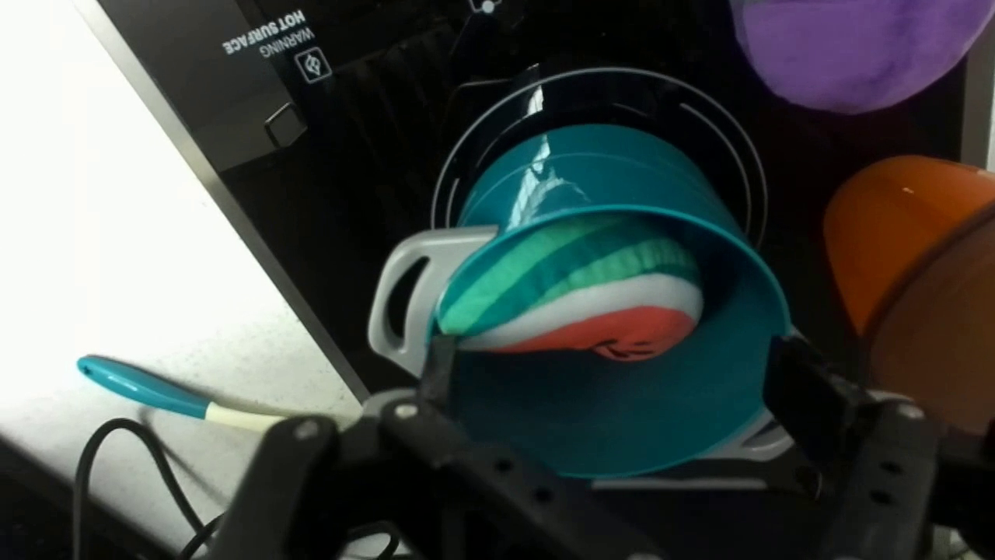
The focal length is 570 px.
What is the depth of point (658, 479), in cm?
34.3
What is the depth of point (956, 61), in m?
0.150
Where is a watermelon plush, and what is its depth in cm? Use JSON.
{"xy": [585, 286], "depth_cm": 16.0}
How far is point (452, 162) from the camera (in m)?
0.232
